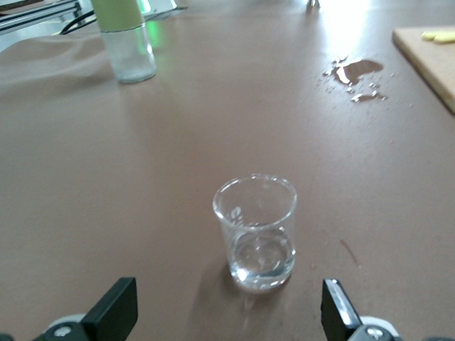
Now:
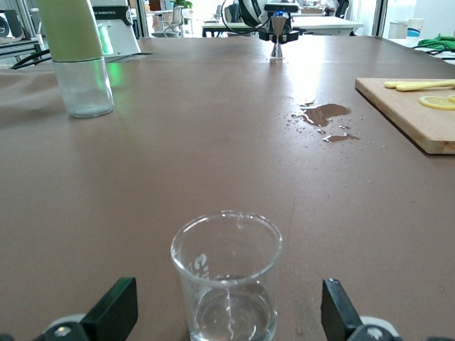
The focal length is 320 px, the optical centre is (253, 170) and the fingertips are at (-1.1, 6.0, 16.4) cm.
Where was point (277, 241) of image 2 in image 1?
[293, 198]
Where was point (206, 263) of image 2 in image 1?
[240, 213]
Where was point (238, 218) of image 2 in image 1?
[264, 180]
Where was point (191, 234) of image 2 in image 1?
[227, 192]
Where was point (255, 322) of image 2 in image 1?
[278, 258]
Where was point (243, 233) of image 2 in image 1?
[269, 191]
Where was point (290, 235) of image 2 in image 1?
[312, 191]
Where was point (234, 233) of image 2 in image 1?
[261, 191]
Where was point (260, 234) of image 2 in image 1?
[281, 192]
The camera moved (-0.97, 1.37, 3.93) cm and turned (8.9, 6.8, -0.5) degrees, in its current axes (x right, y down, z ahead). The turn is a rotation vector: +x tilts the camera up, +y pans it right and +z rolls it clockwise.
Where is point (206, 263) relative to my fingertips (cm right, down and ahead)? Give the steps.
Same point in image 1: (240, 213)
Lens distortion: small
Without the rotation = (240, 213) rotated by (-8.9, -6.8, 0.5) degrees = (200, 266)
Shift in x = 200 − 206 = -6 px, too small to triangulate
Depth by eye ≈ 16.9 cm
Right of the camera = (x − centre x) × depth / focal length = (206 − 253) × 16.9 / 320 = -2.5 cm
Down from the camera = (y − centre y) × depth / focal length = (263 − 170) × 16.9 / 320 = 4.9 cm
From the fingertips = (right, down, depth) − fingertips = (-2.5, 4.9, 16.9) − (-1.1, 6.0, 16.4) = (-1.4, -1.1, 0.5) cm
Is that point where the fingertips would close? maybe
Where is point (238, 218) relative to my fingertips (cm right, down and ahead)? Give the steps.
Same point in image 1: (264, 180)
Lens distortion: small, but the point shifts too little to triangulate reliably
Depth by eye ≈ 16.7 cm
Right of the camera = (x − centre x) × depth / focal length = (238 − 253) × 16.7 / 320 = -0.8 cm
Down from the camera = (y − centre y) × depth / focal length = (218 − 170) × 16.7 / 320 = 2.5 cm
From the fingertips = (right, down, depth) − fingertips = (-0.8, 2.5, 16.7) − (-1.1, 6.0, 16.4) = (0.3, -3.5, 0.3) cm
Is that point where the fingertips would close? no
